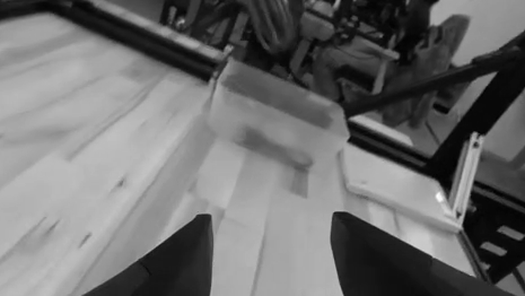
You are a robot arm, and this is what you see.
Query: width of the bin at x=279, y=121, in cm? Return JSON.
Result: {"result_cm": 18.3}
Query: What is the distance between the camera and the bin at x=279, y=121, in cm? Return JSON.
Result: {"result_cm": 47.1}
